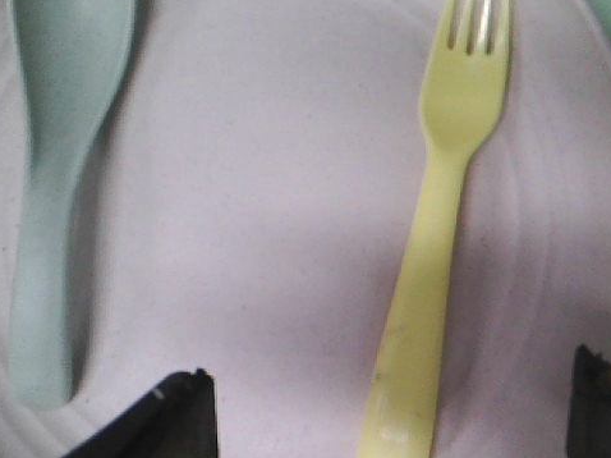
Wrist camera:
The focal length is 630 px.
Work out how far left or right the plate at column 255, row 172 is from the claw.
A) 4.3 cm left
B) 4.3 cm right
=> A
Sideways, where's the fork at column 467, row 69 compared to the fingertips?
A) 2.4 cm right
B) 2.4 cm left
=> A
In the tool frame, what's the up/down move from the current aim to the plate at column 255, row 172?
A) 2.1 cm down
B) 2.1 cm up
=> B
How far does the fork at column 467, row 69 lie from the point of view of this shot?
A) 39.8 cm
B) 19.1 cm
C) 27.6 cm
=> B
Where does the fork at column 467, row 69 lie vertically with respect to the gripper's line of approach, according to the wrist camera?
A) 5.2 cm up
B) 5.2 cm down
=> A
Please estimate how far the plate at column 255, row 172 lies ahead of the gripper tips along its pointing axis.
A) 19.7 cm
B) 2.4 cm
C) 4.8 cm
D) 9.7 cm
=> D
